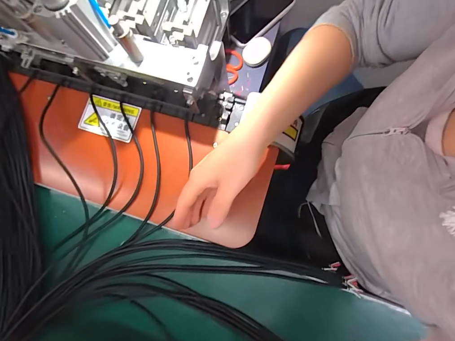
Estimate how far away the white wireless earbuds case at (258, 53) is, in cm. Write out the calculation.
Endpoints: (267, 38), (246, 64)
True span ≈ 6.5 cm
Span in the image = √((267 − 246)² + (64 − 38)²) = 33 px
Focal length ≈ 250 px
Distance = focal length × true span / span in the image = 250 × 6.5 / 33 = 49.2 cm
